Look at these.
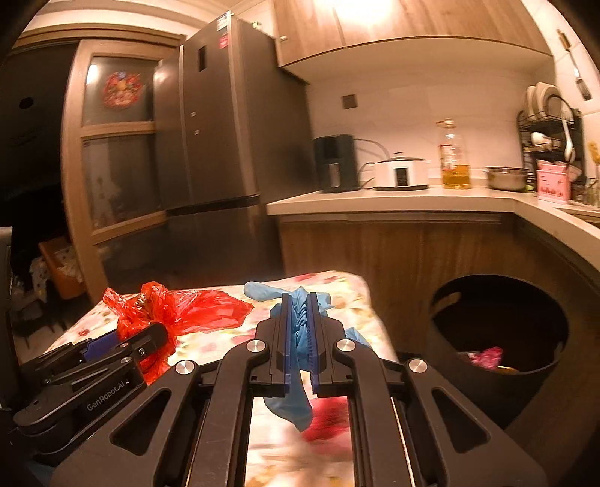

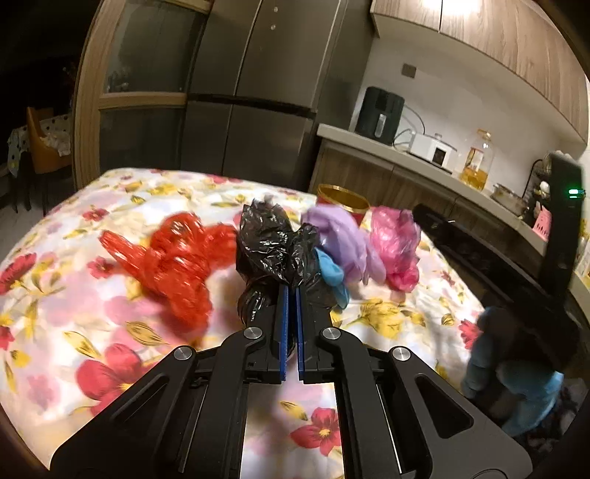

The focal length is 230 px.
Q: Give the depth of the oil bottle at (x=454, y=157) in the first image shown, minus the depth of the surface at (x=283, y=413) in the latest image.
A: 72.7 cm.
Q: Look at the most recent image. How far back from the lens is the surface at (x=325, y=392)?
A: 13.7 cm.
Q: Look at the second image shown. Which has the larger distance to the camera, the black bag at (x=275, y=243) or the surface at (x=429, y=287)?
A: The surface at (x=429, y=287).
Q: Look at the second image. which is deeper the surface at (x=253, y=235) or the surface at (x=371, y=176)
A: The surface at (x=371, y=176).
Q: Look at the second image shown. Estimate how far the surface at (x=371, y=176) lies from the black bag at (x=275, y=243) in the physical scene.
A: 82.7 cm.
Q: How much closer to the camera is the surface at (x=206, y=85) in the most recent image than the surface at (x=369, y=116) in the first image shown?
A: 31.0 cm.
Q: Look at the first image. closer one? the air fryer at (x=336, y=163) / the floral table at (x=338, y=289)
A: The floral table.
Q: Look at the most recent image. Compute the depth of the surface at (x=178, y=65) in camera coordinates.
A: 85.7 cm.
